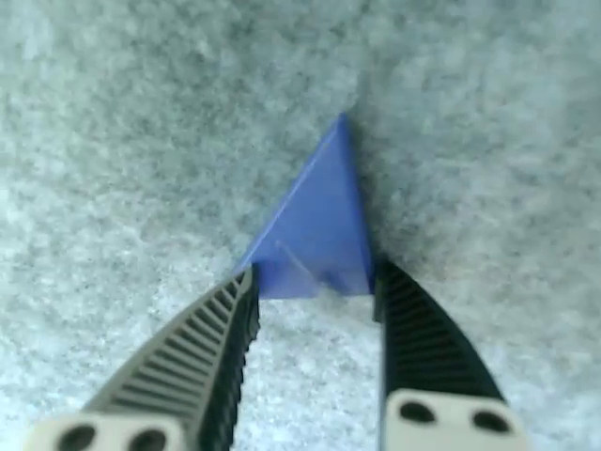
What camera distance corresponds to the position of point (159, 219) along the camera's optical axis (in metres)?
0.13

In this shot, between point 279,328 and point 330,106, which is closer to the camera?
point 330,106

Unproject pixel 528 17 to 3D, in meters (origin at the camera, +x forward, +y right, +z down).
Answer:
(0.096, 0.053, -0.045)

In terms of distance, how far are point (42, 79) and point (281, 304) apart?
9.4 centimetres

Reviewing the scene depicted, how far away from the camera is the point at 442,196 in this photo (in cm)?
11.6

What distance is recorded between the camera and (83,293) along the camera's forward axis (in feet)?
0.47

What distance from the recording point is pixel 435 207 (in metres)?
0.12

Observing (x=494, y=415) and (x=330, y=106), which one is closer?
(x=494, y=415)

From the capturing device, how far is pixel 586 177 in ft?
0.35

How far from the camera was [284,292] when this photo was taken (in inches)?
5.41

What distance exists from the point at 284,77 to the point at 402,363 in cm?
7.2

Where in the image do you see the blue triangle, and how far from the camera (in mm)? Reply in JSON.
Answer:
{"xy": [319, 211], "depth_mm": 116}

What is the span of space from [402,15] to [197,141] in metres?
0.06

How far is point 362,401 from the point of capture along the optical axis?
0.16 m

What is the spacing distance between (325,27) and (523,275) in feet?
0.28

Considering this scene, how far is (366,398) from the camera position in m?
0.16

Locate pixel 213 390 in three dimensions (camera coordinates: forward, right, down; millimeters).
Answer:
(83, -15, 33)

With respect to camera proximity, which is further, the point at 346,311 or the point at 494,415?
the point at 346,311
